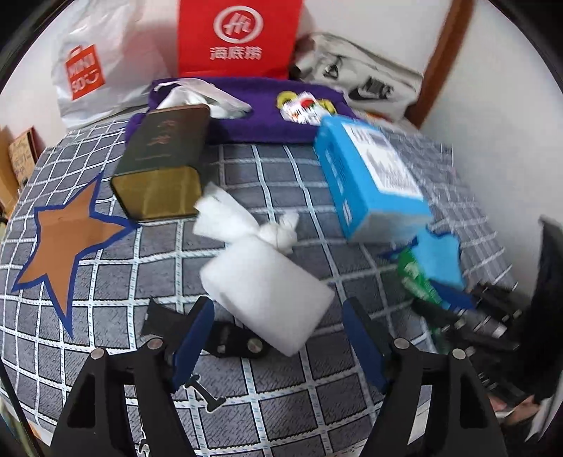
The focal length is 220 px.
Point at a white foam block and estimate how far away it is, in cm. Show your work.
Position in the image: (267, 292)
Edges: (217, 256), (315, 327)
Apparent size = sqrt((315 - 217)^2 + (327 - 256)^2) = 121 px
True size: about 7.8 cm
Depth = focal length * true size / apparent size = 220 * 7.8 / 121 = 14.2 cm
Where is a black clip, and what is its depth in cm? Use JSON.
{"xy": [225, 341], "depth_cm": 13.7}
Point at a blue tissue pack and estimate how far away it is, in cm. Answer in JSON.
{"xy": [369, 179], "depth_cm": 17.3}
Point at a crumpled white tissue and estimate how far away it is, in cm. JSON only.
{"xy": [243, 221], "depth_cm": 17.0}
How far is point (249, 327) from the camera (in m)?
0.13
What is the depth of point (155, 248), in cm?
16.6
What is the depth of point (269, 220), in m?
0.20
